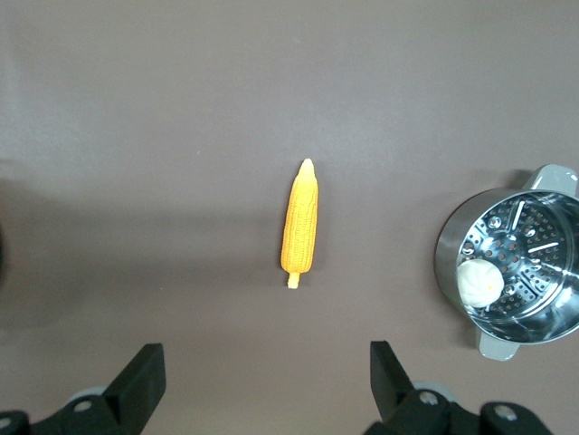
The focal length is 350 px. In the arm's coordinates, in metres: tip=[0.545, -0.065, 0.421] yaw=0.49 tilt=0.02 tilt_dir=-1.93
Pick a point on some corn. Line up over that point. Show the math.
Corn: pixel (300, 219)
Spot straight below the gripper: (286, 224)
Gap right in the image ≈ 0.022 m
Gap up in the image ≈ 0.010 m
Image right, in the arm's axes = (cos(yaw), sin(yaw)) = (cos(0.49), sin(0.49)) = (0.882, 0.471)
Image up, in the arm's axes = (-sin(yaw), cos(yaw)) = (-0.471, 0.882)
Move = gap right * image right + gap up * image up = 0.022 * (0.882, 0.471) + 0.010 * (-0.471, 0.882) = (0.015, 0.019) m
Target = tip + move = (0.545, -0.065) + (0.015, 0.019) = (0.560, -0.046) m
Distance to move = sqrt(0.015^2 + 0.019^2) = 0.024 m
Lined up before moving (within 0.02 m)? 0.024 >= 0.02, so no
